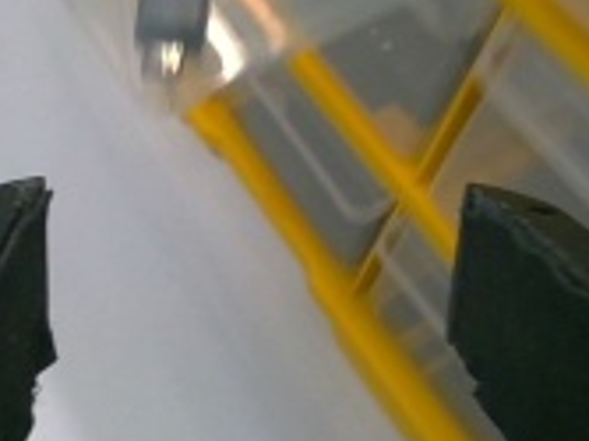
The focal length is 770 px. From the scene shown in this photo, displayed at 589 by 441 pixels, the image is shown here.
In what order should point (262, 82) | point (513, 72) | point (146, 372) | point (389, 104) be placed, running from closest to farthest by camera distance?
point (513, 72) < point (389, 104) < point (262, 82) < point (146, 372)

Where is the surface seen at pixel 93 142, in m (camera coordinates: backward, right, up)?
(-0.391, -0.106, 0.041)

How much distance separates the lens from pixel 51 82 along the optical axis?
0.405m

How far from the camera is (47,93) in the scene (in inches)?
15.78

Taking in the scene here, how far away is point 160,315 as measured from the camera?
0.354 metres

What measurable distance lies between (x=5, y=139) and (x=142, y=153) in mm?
73

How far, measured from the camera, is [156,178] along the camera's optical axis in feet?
1.272

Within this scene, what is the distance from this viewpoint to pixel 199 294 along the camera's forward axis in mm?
362

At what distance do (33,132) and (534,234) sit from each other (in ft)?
1.131

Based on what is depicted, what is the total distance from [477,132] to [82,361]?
0.665ft

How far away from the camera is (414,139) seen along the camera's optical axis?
0.839 feet

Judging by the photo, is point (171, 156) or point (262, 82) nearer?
point (262, 82)

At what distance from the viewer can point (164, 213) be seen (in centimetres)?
37.8

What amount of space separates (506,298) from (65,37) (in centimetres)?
37.9

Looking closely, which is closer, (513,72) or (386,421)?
(513,72)

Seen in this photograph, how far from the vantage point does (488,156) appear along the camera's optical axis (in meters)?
0.231

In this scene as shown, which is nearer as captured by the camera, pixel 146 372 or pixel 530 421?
pixel 530 421

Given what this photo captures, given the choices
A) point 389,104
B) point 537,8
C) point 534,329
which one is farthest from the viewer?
point 389,104

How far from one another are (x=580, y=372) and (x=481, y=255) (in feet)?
0.072

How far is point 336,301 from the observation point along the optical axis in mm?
346

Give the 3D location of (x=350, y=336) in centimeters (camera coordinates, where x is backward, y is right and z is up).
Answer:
(-34.3, 2.3, -5.0)

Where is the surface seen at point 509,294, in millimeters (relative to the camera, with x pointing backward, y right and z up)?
(-92, 24, -8)

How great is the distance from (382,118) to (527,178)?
5.9cm
